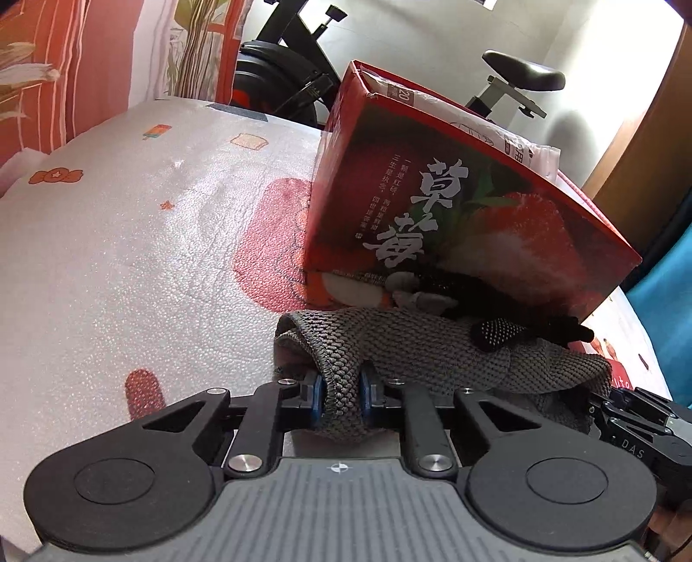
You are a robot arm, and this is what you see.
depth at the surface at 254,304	7.6 inches.
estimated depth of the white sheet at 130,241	7.3 inches.
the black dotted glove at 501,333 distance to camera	7.1 inches.
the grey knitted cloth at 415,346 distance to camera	6.1 inches.
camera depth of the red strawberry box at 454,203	7.4 inches.
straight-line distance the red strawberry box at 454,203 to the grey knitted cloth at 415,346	3.7 inches.
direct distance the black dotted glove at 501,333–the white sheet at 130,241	9.9 inches.
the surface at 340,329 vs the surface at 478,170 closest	The surface at 340,329.
